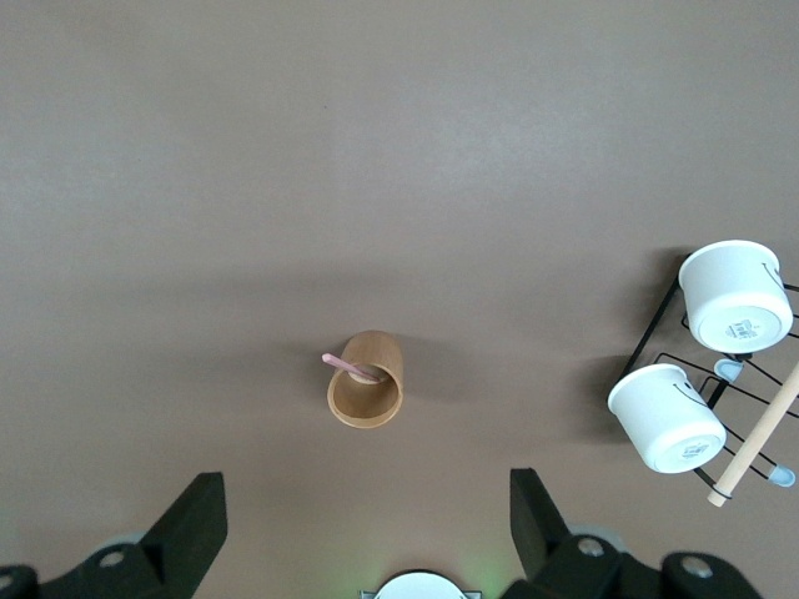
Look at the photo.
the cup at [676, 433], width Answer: Looks like 8 centimetres.
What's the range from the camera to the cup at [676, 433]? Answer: Maybe 49 centimetres.
